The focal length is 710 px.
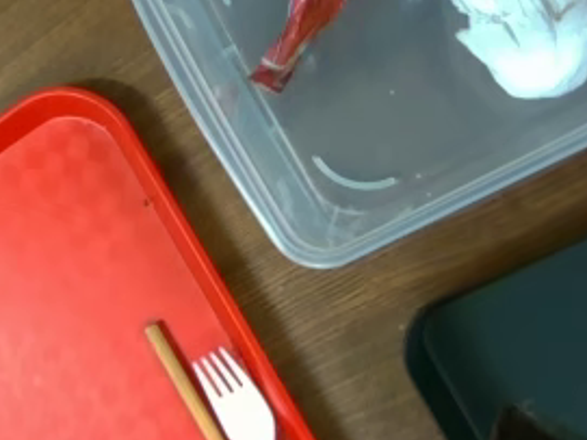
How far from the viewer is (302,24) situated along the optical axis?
33.8 centimetres

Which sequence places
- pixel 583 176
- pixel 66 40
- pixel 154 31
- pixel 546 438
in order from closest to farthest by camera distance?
pixel 546 438 < pixel 154 31 < pixel 583 176 < pixel 66 40

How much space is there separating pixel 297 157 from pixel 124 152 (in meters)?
0.092

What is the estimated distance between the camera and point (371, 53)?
1.149ft

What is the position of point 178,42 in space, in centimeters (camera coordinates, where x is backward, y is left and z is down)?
(-26.1, 4.4, -6.7)

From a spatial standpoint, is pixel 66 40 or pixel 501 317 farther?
pixel 66 40

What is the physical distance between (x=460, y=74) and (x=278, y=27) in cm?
8.9

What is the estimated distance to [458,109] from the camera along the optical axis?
1.135 ft

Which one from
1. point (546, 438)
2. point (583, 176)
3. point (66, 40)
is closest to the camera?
point (546, 438)

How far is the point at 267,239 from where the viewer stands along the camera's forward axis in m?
0.362

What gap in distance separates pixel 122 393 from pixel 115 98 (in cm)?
16.0

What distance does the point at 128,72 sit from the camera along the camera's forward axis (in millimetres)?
371

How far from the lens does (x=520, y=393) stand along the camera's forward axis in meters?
0.348

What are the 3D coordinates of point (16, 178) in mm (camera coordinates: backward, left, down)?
(-378, 157, -23)

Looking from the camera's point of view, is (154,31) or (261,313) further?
(261,313)

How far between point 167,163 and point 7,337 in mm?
137

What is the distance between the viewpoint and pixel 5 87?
38.1 cm

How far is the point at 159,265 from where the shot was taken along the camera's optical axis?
36.8 centimetres

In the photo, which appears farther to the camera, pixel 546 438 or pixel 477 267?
pixel 477 267

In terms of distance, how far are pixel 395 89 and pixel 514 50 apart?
0.196 ft

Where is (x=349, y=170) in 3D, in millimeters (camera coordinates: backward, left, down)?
(-353, -25, -25)

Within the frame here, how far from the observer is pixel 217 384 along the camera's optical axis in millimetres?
361

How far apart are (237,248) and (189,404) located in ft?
0.275
